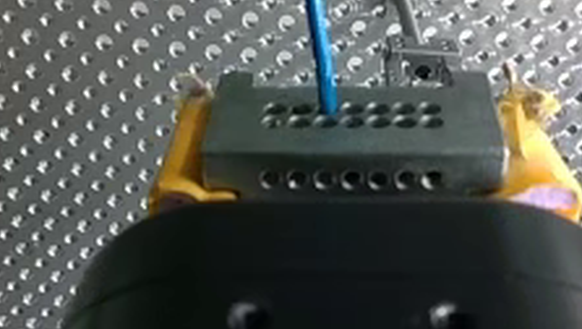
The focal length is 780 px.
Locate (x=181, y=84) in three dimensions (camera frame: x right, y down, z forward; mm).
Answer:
(-62, -45, 453)

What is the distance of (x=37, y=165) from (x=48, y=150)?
0.045 feet

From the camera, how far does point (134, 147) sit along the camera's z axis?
47.5cm

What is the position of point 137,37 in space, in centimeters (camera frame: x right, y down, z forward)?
(-8.5, -7.0, 44.5)

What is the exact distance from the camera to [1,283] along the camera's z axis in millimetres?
524

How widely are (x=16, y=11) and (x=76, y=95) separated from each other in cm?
5.4

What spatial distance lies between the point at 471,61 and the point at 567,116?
0.07 metres

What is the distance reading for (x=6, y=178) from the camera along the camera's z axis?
1.601ft

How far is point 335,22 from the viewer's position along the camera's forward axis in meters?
0.43

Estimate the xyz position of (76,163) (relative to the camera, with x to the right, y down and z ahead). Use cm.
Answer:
(-12.9, 0.0, 48.1)

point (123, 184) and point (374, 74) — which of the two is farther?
point (123, 184)

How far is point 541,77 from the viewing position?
44.4 centimetres

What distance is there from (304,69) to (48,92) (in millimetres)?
148

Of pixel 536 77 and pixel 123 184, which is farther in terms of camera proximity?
pixel 123 184

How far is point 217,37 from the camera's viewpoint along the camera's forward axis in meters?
0.44

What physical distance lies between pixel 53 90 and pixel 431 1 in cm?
22.1

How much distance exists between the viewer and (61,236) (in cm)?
50.6

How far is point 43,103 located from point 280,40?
14.5 cm

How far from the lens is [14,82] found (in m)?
0.46

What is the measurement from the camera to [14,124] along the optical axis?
0.47 meters
